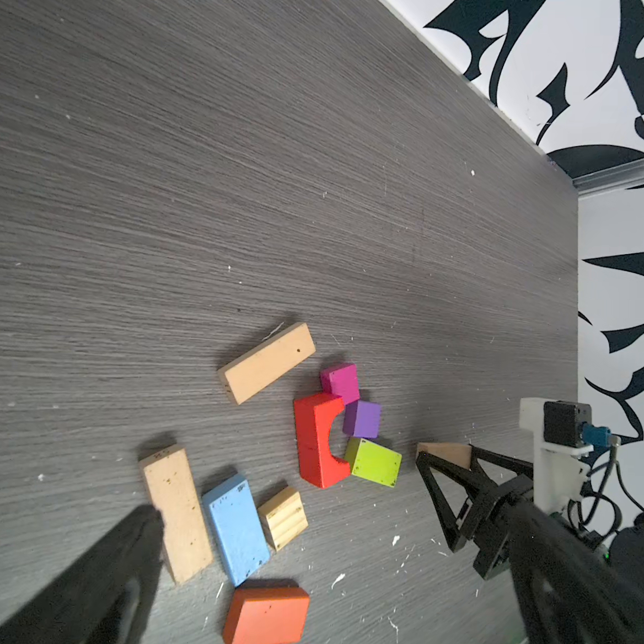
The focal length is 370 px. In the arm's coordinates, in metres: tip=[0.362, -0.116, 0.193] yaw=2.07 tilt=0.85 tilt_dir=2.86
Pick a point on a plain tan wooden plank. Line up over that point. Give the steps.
Plain tan wooden plank: at (165, 467)
Going straight down, the gripper lands at: (148, 427)
Offset right in the image ~ 0.008 m
Offset up in the image ~ -0.023 m
Image right, in the arm's axes = (cos(yaw), sin(yaw)) = (cos(2.07), sin(2.07)) = (-0.479, 0.878)
Image up, in the arm's axes = (-sin(yaw), cos(yaw)) = (-0.878, -0.479)
Move = offset right * image right + offset up * image up = 0.008 * (-0.479, 0.878) + (-0.023) * (-0.878, -0.479) = (0.016, 0.018) m
Goal = tip + move = (0.362, -0.116) + (0.016, 0.018) = (0.378, -0.098) m
Distance to move = sqrt(0.016**2 + 0.018**2) = 0.024 m
Already lined up (within 0.02 m)? 0.024 >= 0.02, so no
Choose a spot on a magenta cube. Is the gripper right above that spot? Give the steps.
Magenta cube: at (342, 375)
Going straight down, the gripper lands at: (148, 427)
Offset right in the image ~ 0.148 m
Offset up in the image ~ 0.025 m
Image right, in the arm's axes = (cos(yaw), sin(yaw)) = (cos(2.07), sin(2.07)) = (-0.479, 0.878)
Image up, in the arm's axes = (-sin(yaw), cos(yaw)) = (-0.878, -0.479)
Move = offset right * image right + offset up * image up = 0.148 * (-0.479, 0.878) + 0.025 * (-0.878, -0.479) = (-0.093, 0.118) m
Goal = tip + move = (0.362, -0.116) + (-0.093, 0.118) = (0.269, 0.002) m
Distance to move = sqrt((-0.093)**2 + 0.118**2) = 0.150 m
Lined up (within 0.02 m)? 0.150 >= 0.02, so no
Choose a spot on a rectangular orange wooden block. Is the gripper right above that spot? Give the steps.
Rectangular orange wooden block: at (268, 612)
Going straight down, the gripper lands at: (148, 427)
Offset right in the image ~ 0.083 m
Offset up in the image ~ -0.130 m
Image right, in the arm's axes = (cos(yaw), sin(yaw)) = (cos(2.07), sin(2.07)) = (-0.479, 0.878)
Image up, in the arm's axes = (-sin(yaw), cos(yaw)) = (-0.878, -0.479)
Move = offset right * image right + offset up * image up = 0.083 * (-0.479, 0.878) + (-0.130) * (-0.878, -0.479) = (0.074, 0.135) m
Goal = tip + move = (0.362, -0.116) + (0.074, 0.135) = (0.436, 0.019) m
Distance to move = sqrt(0.074**2 + 0.135**2) = 0.154 m
Lined up (within 0.02 m)? 0.154 >= 0.02, so no
